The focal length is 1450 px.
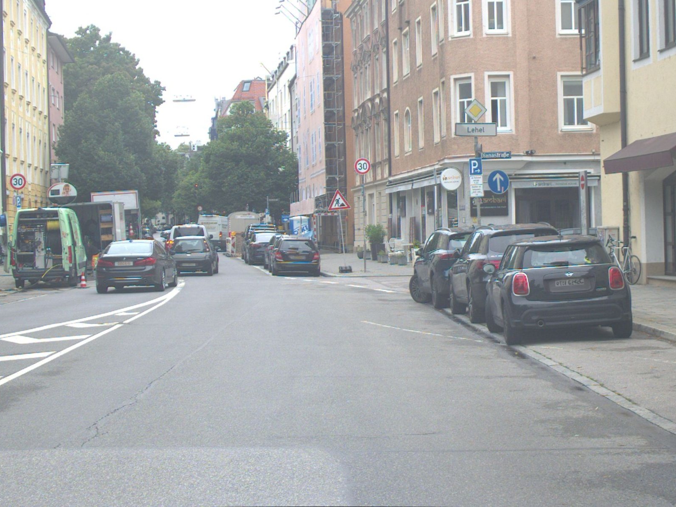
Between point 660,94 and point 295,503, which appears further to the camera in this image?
point 660,94

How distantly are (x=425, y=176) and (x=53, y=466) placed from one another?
178ft

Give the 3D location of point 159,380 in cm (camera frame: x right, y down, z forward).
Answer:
(-190, 135, 1542)

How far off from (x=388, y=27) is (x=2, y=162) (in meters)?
21.4

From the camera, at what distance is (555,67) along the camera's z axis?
5184cm

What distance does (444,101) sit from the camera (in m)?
58.0

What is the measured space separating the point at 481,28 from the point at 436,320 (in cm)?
3079

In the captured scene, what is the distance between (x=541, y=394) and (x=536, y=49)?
38.8 m

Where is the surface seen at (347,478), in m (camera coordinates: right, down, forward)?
(0.06, 1.43, 9.26)

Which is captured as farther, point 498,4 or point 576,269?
point 498,4

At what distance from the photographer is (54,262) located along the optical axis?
4673 centimetres

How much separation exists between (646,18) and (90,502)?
88.7ft

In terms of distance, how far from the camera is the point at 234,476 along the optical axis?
9318mm

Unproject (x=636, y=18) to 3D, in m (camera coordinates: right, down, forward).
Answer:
(6.93, -5.41, 33.67)

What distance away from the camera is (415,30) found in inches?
2575

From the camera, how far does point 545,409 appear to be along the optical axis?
12717 millimetres

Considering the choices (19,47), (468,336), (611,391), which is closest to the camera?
(611,391)

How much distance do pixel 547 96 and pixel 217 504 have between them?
147 ft

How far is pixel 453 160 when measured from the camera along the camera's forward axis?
56398 millimetres

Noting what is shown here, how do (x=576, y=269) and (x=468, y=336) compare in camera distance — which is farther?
(x=468, y=336)

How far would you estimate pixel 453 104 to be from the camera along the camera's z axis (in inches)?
2096

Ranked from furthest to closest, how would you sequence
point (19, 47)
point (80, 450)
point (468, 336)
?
point (19, 47)
point (468, 336)
point (80, 450)

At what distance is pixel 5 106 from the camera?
67.7m
